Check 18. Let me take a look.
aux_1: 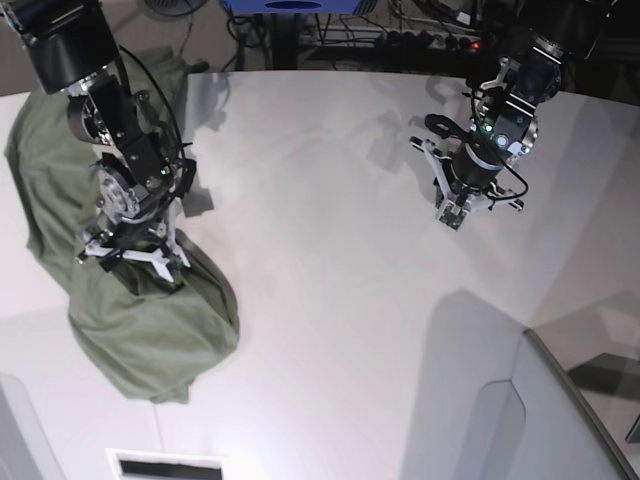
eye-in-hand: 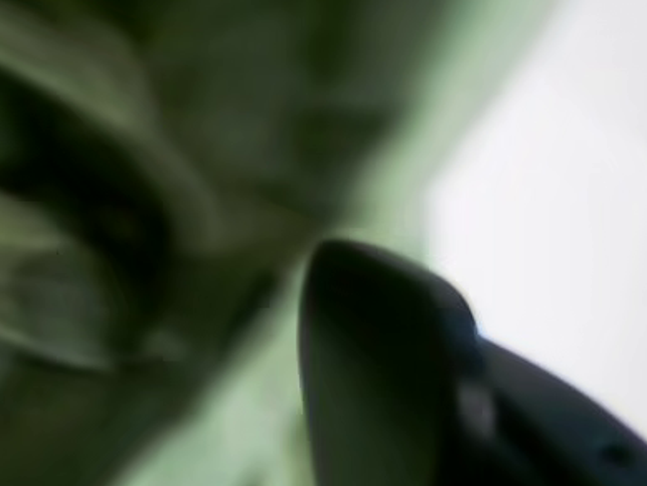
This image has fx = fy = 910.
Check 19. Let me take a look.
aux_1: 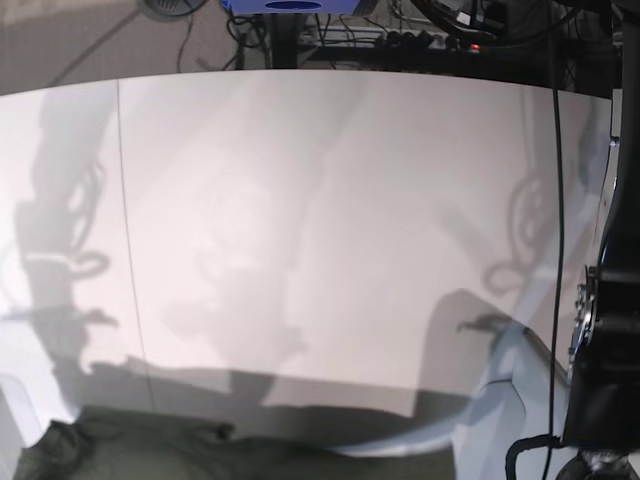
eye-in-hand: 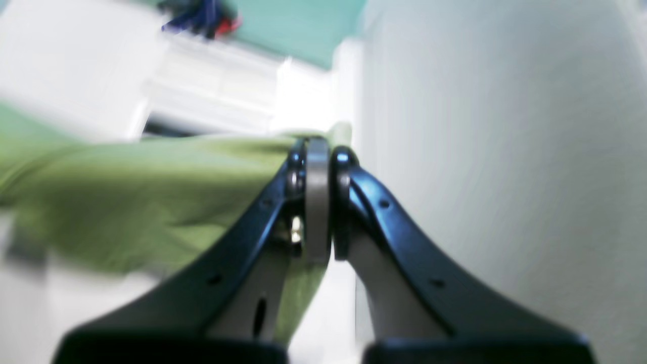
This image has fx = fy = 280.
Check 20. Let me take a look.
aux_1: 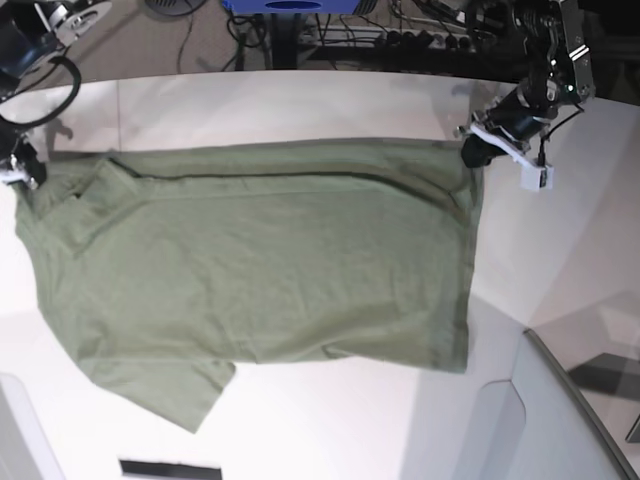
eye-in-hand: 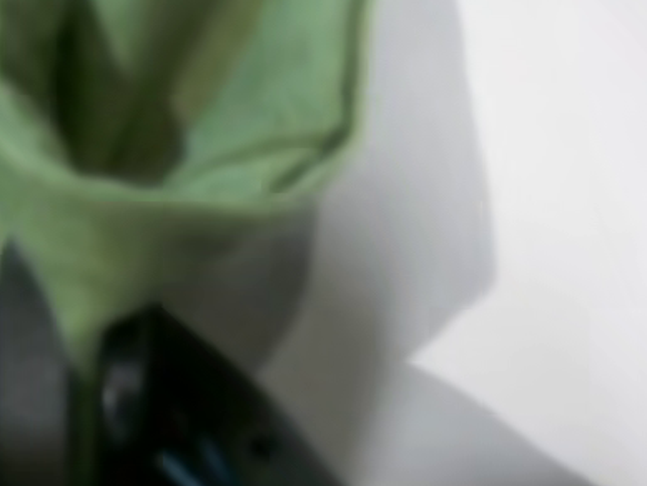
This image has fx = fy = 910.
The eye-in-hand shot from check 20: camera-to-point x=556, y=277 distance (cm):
12.2
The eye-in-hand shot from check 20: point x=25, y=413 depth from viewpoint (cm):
8.4
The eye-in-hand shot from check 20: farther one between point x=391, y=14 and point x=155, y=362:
point x=391, y=14
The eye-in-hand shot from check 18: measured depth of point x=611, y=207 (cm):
42.3
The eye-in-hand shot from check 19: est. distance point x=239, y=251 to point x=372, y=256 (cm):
3.7
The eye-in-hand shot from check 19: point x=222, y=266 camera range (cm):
6.2
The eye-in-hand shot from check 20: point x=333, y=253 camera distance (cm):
12.8
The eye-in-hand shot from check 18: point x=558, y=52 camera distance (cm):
36.1
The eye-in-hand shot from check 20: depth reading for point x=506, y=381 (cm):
12.5
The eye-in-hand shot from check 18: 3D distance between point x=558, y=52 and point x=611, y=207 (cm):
8.8
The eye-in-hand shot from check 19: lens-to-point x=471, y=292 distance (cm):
5.6
